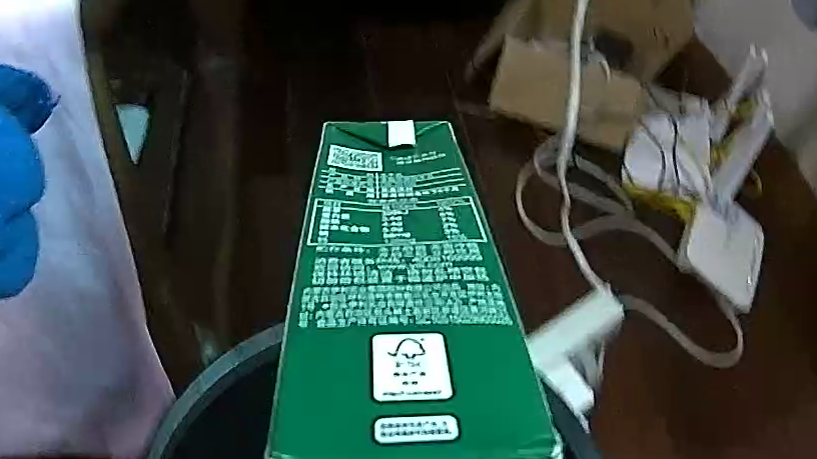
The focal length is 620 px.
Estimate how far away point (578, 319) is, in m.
0.56
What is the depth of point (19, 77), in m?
0.14
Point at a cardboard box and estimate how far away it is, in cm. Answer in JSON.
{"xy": [411, 458], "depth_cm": 7.4}
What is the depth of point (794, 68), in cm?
70.4
